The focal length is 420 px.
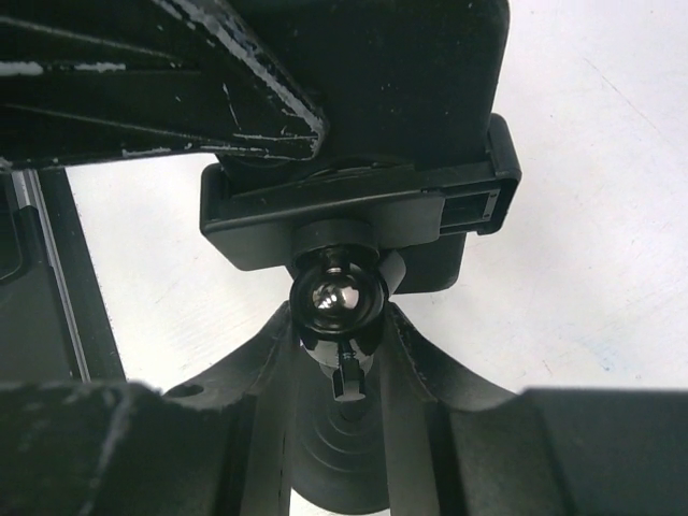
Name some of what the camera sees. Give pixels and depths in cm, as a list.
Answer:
- ball joint (337, 292): 11.9 cm

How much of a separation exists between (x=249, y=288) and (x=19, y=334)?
191 mm

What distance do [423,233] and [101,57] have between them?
94 mm

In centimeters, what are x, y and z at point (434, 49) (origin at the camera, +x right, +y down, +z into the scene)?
(1.9, -4.4, 8.6)

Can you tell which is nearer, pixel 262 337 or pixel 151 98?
pixel 151 98

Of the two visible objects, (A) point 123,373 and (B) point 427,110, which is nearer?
(B) point 427,110

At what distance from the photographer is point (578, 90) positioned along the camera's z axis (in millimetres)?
344

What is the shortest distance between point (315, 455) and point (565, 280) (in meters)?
0.208

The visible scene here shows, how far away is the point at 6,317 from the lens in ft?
1.112

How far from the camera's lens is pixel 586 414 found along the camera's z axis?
3.3 cm

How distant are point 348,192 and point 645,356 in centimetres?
26.2

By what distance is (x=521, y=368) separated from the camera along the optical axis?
27.9cm

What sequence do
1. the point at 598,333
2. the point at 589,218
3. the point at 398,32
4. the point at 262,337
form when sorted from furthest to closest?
the point at 589,218
the point at 598,333
the point at 262,337
the point at 398,32

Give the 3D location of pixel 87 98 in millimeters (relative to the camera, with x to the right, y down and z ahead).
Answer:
(-50, -32, 81)

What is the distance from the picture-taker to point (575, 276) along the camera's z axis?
29.4 cm

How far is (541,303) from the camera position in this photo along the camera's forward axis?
0.291 meters

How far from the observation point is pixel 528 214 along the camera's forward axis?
12.35 inches

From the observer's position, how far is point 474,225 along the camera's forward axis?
5.25 inches
